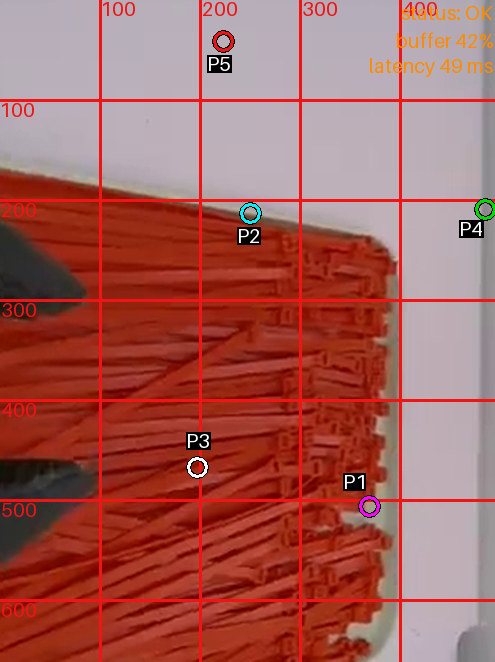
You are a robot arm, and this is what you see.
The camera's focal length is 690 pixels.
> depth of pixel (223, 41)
34.6 centimetres
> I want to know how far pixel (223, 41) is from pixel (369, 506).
27.6 centimetres
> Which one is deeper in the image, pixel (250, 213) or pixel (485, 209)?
pixel (485, 209)
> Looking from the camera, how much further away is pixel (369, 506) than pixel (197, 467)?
10.5 centimetres
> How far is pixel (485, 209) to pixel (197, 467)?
35.3 centimetres
